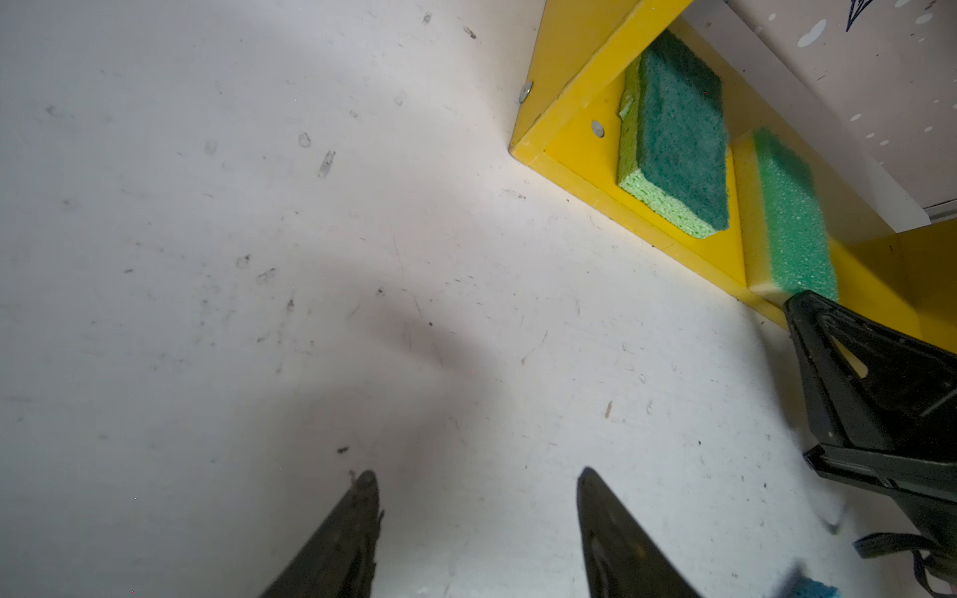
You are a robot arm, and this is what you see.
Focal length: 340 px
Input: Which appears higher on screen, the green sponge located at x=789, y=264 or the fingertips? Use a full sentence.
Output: In the camera image, the green sponge located at x=789, y=264 appears higher than the fingertips.
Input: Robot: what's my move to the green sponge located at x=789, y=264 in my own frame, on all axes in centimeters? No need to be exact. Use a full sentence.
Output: In gripper coordinates, the offset from the fingertips to the green sponge located at x=789, y=264 is 20 centimeters to the right, 1 centimeter up and 13 centimeters forward.
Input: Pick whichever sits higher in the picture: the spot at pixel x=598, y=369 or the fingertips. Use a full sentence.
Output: In the picture, the spot at pixel x=598, y=369 appears higher than the fingertips.
